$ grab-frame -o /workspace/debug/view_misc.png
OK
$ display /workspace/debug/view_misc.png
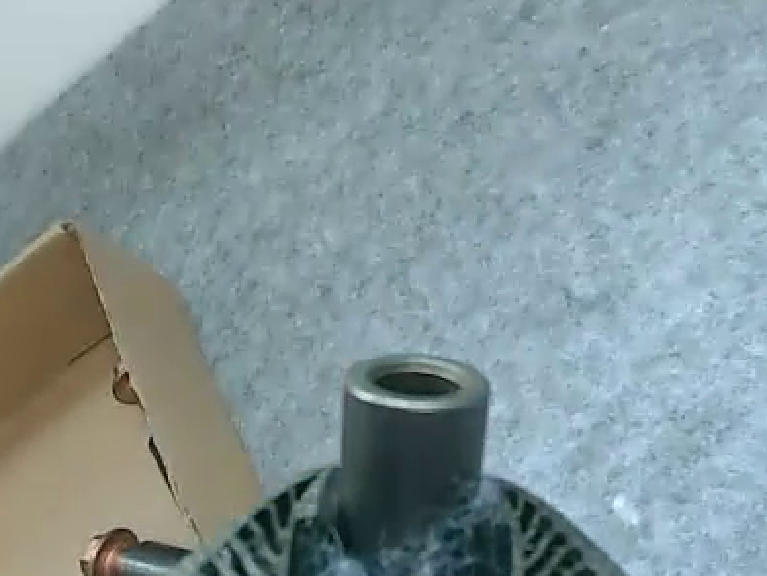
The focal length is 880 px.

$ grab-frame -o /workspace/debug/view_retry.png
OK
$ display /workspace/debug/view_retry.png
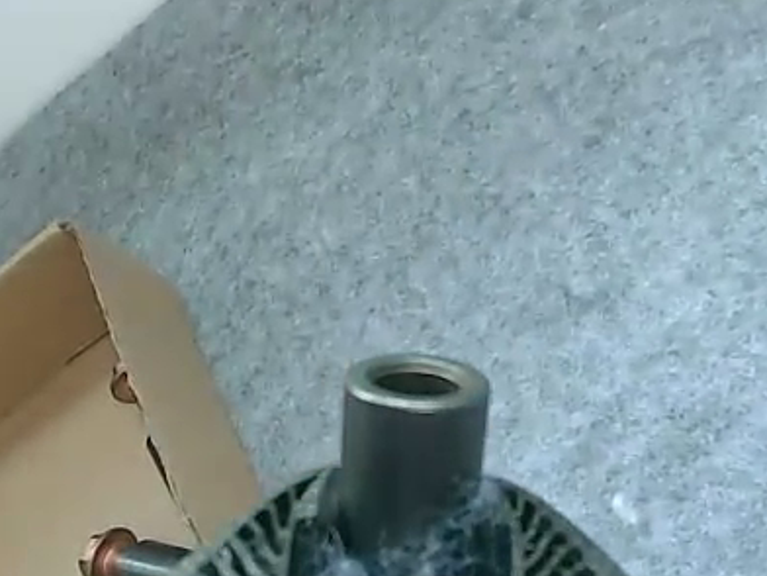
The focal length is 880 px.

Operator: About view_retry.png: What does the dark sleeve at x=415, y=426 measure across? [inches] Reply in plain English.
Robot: It's about 0.7 inches across.
